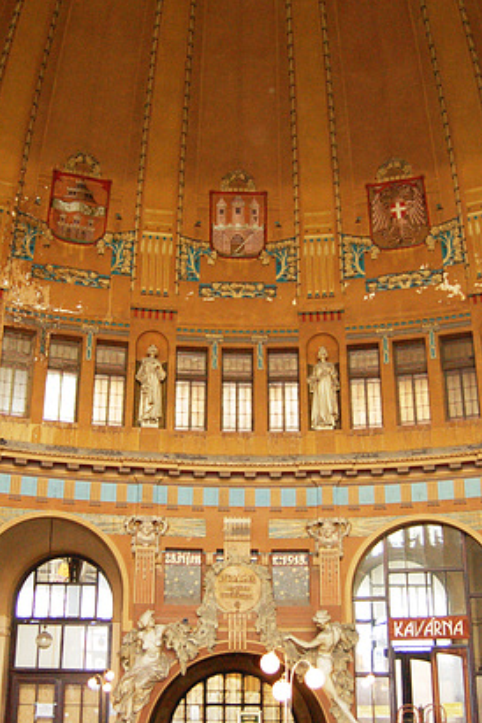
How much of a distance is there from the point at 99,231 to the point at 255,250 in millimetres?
4006

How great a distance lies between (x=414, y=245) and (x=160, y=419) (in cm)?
762

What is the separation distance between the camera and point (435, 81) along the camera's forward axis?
23524 millimetres

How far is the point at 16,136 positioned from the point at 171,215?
13.9ft

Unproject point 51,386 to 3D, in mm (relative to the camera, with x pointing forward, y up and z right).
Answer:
(23149, -594, -4563)

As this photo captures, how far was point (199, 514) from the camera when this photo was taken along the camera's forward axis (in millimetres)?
22739

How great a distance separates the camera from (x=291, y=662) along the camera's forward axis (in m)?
21.1

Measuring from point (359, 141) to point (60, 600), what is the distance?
44.7ft

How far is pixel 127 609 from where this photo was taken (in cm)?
2166

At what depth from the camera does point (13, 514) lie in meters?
21.6

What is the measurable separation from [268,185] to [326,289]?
3.17 metres

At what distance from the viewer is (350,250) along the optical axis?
24.3m

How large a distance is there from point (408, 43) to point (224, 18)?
4655mm

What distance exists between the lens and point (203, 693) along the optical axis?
22.0 meters

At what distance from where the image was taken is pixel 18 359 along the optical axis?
2299cm

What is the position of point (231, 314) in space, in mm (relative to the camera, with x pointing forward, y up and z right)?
(24246, 1199, -245)

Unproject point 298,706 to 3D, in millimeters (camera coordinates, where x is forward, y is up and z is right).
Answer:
(21982, -7880, 1306)

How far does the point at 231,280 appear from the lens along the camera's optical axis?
24493 mm

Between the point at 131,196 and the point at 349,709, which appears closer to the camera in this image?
the point at 349,709
